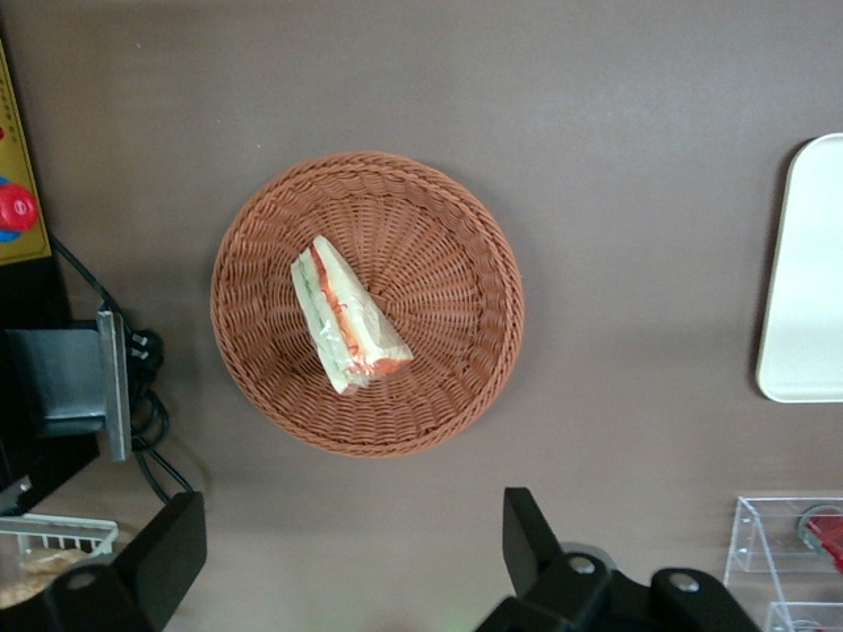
Q: Would a 70 cm gap between the fingers be wide enough for the basket at column 456, row 210? (Y/N)
A: Y
Q: If the basket at column 456, row 210 marks the destination, how far should the sandwich at column 344, row 316 travel left/right, up/down and forward/back as the camera sees it? I need it in cm.
A: 9.6 cm right, 9.5 cm up and 2.1 cm forward
